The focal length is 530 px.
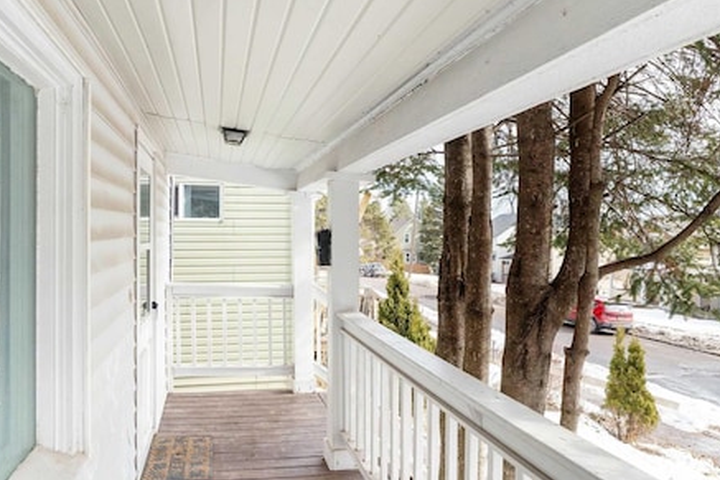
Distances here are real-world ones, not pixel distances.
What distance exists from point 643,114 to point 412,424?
2.69m

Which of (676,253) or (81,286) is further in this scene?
(676,253)

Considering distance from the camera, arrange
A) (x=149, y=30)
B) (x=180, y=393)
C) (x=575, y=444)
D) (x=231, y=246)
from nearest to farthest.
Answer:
1. (x=575, y=444)
2. (x=149, y=30)
3. (x=180, y=393)
4. (x=231, y=246)

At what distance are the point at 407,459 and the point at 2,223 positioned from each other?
196 centimetres

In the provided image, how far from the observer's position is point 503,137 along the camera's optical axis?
482 centimetres

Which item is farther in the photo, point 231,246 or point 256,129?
point 231,246

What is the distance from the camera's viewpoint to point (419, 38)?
164 cm

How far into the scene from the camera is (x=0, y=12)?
1219 millimetres

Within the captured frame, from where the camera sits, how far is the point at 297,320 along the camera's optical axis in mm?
5719

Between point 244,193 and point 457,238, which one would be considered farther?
point 244,193

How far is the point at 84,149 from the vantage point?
1852 mm

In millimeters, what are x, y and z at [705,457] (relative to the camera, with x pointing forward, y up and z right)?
(6154, -2511, 4009)

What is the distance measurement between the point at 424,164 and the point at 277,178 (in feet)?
4.86

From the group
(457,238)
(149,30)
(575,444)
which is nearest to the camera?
(575,444)

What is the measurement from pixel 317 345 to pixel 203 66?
4326mm

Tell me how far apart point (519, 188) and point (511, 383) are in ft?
3.71

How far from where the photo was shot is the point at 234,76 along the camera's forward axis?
7.32 feet

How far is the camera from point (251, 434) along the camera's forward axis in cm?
436

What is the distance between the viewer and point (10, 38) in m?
1.33

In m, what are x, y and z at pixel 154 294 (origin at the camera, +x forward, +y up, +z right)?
(4.42, -0.44, -1.69)

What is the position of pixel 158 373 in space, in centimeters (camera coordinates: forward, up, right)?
(461, -113, -171)

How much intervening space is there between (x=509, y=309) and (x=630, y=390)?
4.10 meters

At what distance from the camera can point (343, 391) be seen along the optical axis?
3736mm
